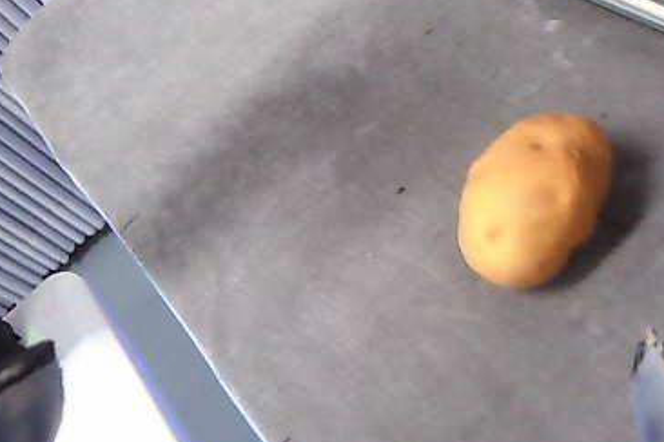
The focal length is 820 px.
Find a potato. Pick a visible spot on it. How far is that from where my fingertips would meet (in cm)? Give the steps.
Where the fingertips would meet: pixel (349, 363), depth ≈ 13.4 cm
Potato: pixel (536, 200), depth ≈ 38.1 cm
Ahead = object depth - fingertip depth = 38.1 - 13.4 = 24.7 cm
Right of the fingertips ≈ 8.7 cm
Down from the fingertips ≈ -2.8 cm
Total distance = sqrt(ahead^2 + right^2 + down^2) = sqrt(24.7^2 + 8.7^2 + (-2.8)^2) = 26.3 cm
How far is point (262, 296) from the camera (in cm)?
49.4
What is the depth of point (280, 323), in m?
0.479
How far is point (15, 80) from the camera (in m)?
0.759
